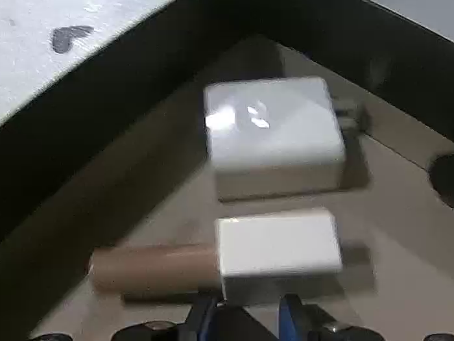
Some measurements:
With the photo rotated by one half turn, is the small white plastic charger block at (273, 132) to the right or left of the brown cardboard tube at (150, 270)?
Left.
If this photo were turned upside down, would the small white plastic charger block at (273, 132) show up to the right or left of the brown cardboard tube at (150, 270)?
Left.
